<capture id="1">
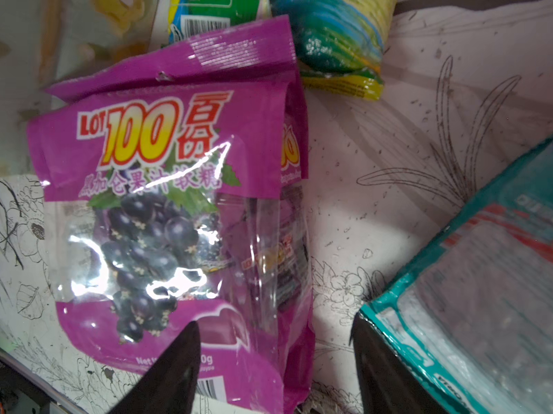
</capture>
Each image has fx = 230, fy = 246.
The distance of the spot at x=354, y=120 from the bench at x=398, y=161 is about 3 cm.
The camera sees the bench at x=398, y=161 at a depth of 13 cm.
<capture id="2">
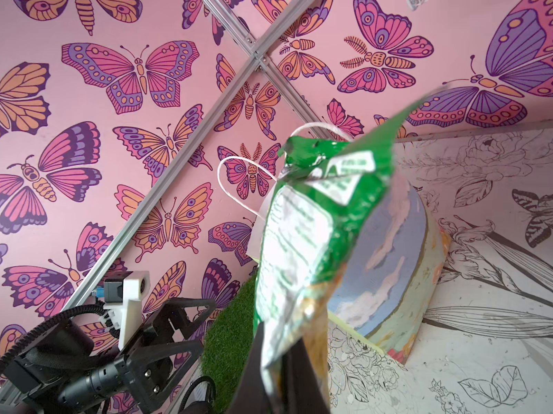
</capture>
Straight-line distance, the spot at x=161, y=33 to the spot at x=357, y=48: 49 cm.
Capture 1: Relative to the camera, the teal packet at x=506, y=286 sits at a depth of 9 cm.
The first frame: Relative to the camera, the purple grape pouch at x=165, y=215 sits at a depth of 10 cm.
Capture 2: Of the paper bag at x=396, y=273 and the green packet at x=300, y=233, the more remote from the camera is the paper bag.
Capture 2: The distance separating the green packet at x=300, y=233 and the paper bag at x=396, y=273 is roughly 24 cm.
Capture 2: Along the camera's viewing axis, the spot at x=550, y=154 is 37 cm out.
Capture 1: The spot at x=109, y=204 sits 11 cm from the camera.
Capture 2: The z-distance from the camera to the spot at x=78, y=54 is 52 cm.
